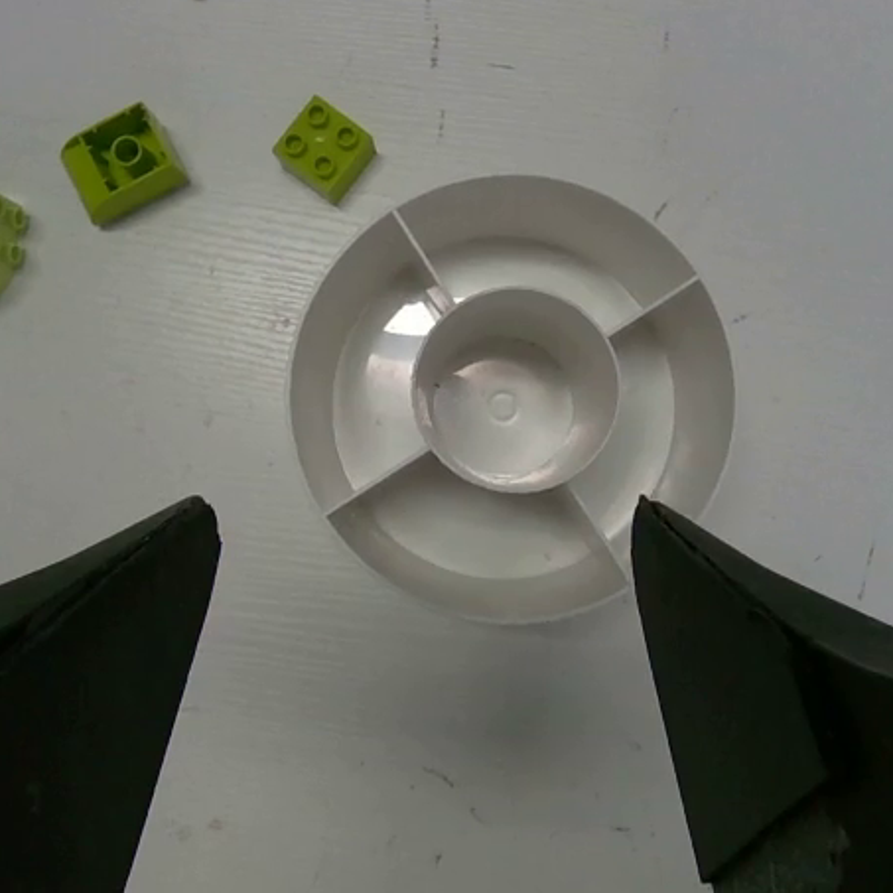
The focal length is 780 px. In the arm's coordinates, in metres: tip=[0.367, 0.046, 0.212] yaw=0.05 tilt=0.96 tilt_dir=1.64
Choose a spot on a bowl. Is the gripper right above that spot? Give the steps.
Bowl: at (414, 519)
Where the gripper would land: (449, 501)
Offset right in the picture: about -0.014 m
Offset up in the picture: about -0.008 m
Picture right, in the arm's axes = (cos(yaw), sin(yaw)) = (cos(0.05), sin(0.05)) = (0.999, 0.050)
Picture up, in the arm's axes = (-sin(yaw), cos(yaw)) = (-0.050, 0.999)
Move = offset right * picture right + offset up * picture up = -0.014 * (0.999, 0.050) + (-0.008) * (-0.050, 0.999) = (-0.014, -0.009) m
New position = tip + move = (0.367, 0.046) + (-0.014, -0.009) = (0.353, 0.037) m
Distance to move = sqrt((-0.014)^2 + (-0.009)^2) = 0.017 m
Lined up (within 0.02 m)? 0.017 < 0.02, so yes
